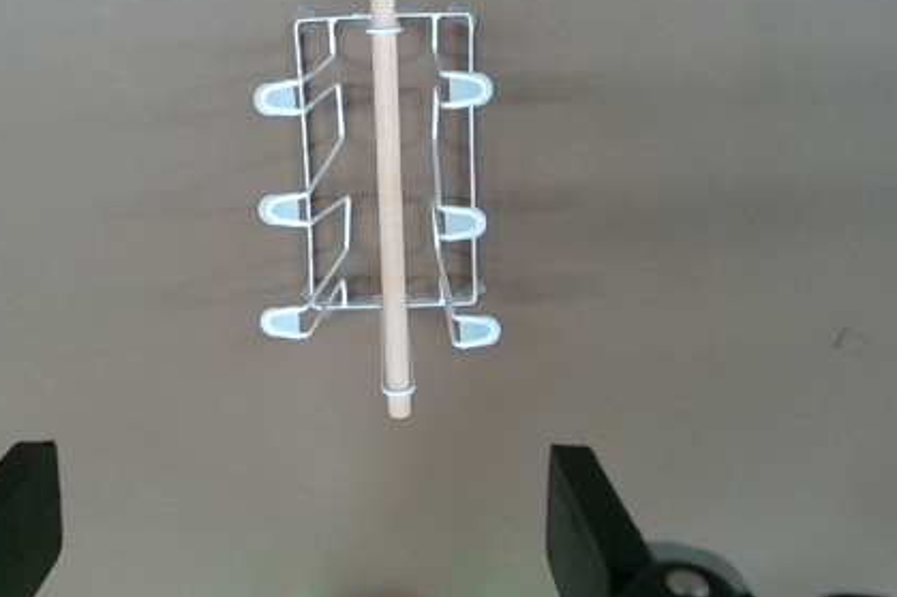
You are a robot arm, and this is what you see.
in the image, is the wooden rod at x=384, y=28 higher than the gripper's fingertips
yes
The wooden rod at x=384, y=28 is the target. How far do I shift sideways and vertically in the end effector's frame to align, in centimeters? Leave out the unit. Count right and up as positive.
2.5, 12.0
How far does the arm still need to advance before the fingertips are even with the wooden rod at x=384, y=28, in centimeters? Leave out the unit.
30.2
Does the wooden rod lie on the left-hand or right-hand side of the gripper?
right
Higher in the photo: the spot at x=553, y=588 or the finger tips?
the finger tips
